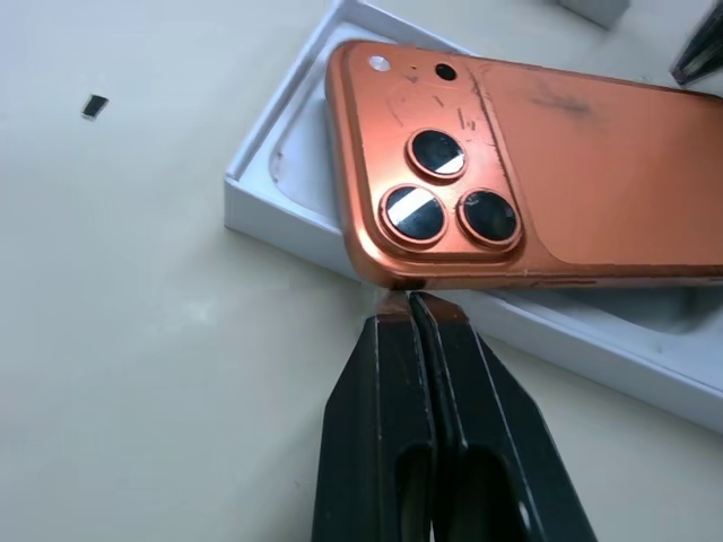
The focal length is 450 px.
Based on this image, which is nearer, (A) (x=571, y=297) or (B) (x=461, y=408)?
(B) (x=461, y=408)

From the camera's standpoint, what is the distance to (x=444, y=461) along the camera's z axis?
0.193 ft

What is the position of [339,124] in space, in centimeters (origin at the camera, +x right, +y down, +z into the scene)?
(-0.5, -3.6, 10.9)

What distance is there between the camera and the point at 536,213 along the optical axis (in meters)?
0.107

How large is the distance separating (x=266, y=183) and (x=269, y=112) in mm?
23

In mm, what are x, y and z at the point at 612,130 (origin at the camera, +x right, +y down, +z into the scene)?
(74, -41, 129)

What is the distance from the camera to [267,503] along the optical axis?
0.094 meters

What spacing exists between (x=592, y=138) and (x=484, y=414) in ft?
0.326

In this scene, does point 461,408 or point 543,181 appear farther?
point 543,181

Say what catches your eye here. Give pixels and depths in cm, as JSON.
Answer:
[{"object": "phone", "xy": [531, 169], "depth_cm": 11.3}]

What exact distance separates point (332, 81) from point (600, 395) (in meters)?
0.114

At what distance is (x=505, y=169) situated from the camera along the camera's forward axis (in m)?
0.110

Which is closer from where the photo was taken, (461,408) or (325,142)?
(461,408)

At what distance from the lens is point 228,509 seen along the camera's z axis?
92 mm

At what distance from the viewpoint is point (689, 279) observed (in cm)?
11.3

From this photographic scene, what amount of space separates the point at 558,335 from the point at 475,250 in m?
0.037

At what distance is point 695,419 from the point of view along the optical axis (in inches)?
4.94

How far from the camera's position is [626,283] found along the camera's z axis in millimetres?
110
